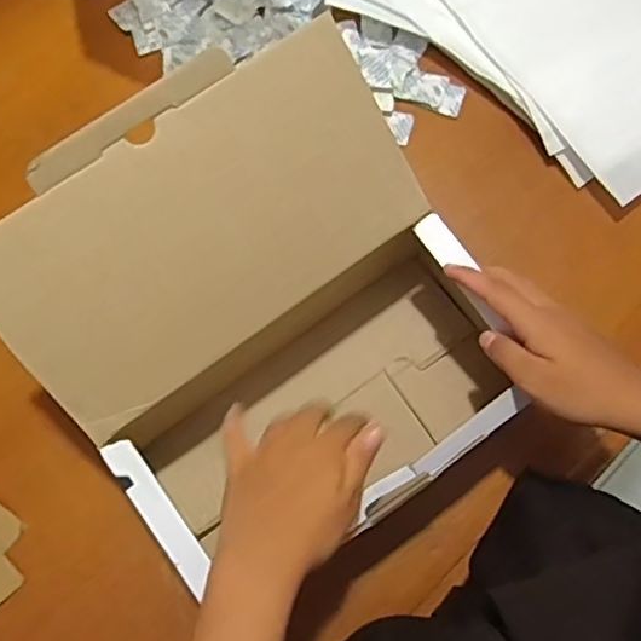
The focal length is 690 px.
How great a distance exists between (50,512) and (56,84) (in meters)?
0.368

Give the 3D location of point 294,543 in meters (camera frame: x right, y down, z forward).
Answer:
(-0.015, 0.127, 0.387)

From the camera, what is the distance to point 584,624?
249 mm

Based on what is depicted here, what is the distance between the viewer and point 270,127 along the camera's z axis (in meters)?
0.444

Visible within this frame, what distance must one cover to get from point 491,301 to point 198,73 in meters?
0.229

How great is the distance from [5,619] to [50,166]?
34.1 cm

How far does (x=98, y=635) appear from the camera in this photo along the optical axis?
1.693 feet

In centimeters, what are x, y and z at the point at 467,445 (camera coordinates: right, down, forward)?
(9.7, 8.3, 45.0)

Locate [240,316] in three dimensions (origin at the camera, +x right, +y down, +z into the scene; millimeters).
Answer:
(-54, -3, 465)

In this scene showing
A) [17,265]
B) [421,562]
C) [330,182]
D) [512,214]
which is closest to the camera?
[17,265]

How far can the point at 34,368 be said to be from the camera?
428 millimetres

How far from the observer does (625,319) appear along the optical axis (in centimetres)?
56.7

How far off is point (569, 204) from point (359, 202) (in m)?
0.221

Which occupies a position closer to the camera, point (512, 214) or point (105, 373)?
point (105, 373)

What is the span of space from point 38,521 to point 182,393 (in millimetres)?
180

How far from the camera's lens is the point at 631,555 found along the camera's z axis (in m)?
0.261

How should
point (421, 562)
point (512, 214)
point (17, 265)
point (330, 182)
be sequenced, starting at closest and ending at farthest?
point (17, 265) < point (330, 182) < point (421, 562) < point (512, 214)

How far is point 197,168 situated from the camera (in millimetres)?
435

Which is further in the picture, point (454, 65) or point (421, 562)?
point (454, 65)

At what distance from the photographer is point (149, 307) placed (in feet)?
1.455

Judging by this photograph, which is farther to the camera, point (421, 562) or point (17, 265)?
point (421, 562)

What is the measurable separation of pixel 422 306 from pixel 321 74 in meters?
0.209

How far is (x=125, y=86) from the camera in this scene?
0.624 meters
